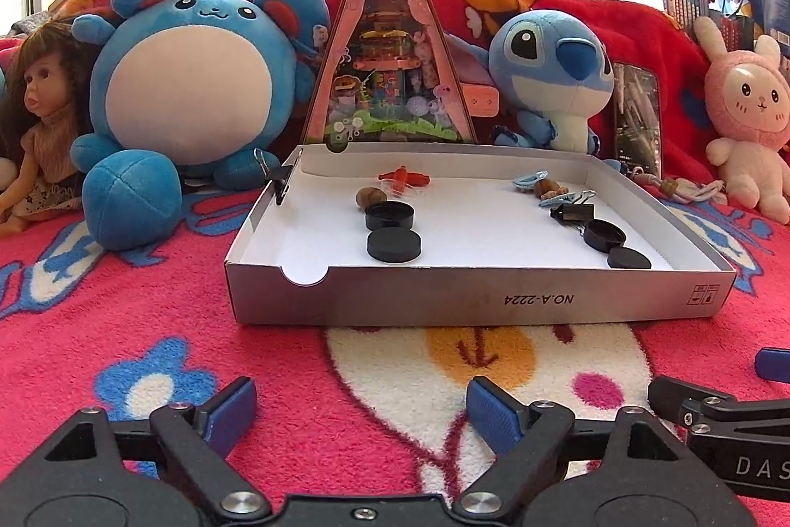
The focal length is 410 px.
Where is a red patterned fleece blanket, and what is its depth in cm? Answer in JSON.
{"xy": [66, 335], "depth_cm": 18.5}
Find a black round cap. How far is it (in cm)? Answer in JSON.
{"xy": [390, 214], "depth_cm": 26.7}
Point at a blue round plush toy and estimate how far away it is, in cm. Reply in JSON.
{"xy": [192, 78], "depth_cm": 27.9}
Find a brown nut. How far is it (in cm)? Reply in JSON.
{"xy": [371, 196], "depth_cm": 28.6}
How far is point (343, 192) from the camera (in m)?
0.339
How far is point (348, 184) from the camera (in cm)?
35.7
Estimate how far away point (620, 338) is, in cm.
18.4
